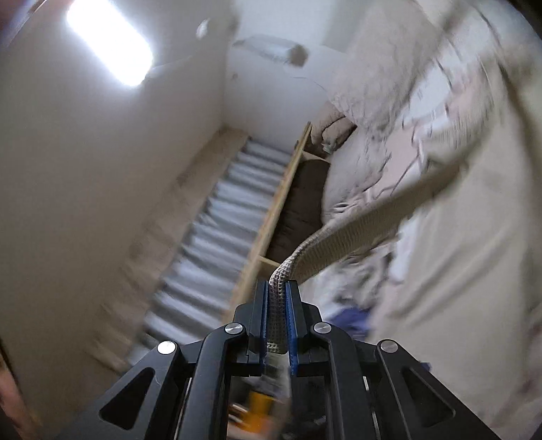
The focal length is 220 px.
Between pixel (182,126) and pixel (309,108), how far is it?
(1) 343.9 cm
(2) 165.3 cm
(3) 715.5 cm
(4) 79.5 cm
(4)
Estimate how far from the lens pixel (182,126) is.
(1) 109.1 cm
(2) 217.7 cm
(3) 54.7 cm
(4) 27.4 cm
(1)
Depth estimate for pixel (228,139), please.
(1) 153.8 cm
(2) 86.4 cm
(3) 487.5 cm
(4) 273.8 cm
(1)
need distance pixel (228,139) to pixel (308,313)
(1) 86.8 cm
(2) 567.4 cm
(3) 303.4 cm
(4) 162.3 cm
(4)
Which one is more distant from the lens: pixel (308,313) or pixel (129,140)?
(1) pixel (129,140)
(2) pixel (308,313)
(1)
